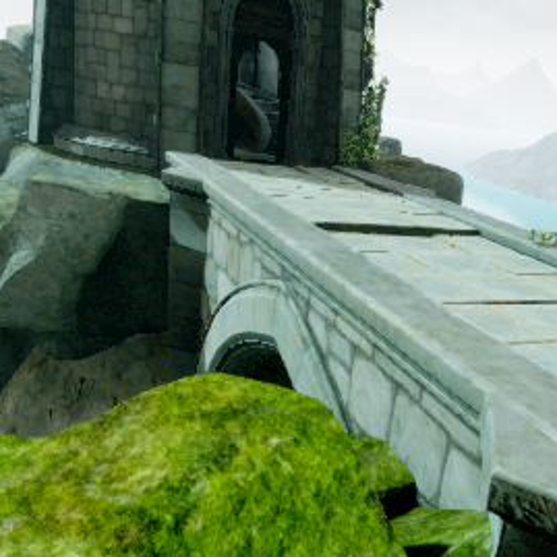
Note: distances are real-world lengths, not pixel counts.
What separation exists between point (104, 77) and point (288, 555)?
44.6 ft

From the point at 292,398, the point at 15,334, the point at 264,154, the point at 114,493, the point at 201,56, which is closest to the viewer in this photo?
the point at 114,493

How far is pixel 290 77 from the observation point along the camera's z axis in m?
14.9

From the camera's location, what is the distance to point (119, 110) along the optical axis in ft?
48.8

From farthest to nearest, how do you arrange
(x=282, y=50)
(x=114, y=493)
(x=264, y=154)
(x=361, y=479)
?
(x=264, y=154) > (x=282, y=50) > (x=361, y=479) > (x=114, y=493)

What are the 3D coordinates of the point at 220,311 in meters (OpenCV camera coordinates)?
(-0.78, 0.53, 10.01)

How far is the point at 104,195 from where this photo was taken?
11.6 metres

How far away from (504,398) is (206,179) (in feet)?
25.7

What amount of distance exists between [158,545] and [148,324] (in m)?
10.1

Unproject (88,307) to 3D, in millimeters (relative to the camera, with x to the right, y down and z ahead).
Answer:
(-3190, 576, 12270)

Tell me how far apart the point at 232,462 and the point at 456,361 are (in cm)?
173

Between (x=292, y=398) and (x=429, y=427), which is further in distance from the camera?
(x=429, y=427)

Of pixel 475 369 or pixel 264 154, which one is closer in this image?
pixel 475 369

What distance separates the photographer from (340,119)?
14.8 m

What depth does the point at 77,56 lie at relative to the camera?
611 inches

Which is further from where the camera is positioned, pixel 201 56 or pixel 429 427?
pixel 201 56

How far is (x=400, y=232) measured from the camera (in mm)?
9213

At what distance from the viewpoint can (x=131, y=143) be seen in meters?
14.5

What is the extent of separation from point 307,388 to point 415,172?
29.4 feet

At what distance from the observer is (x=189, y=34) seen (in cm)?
1364

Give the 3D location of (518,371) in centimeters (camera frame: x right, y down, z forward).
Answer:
(157, 61, 409)

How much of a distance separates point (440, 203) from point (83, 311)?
6418 millimetres

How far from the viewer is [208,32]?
13616 mm
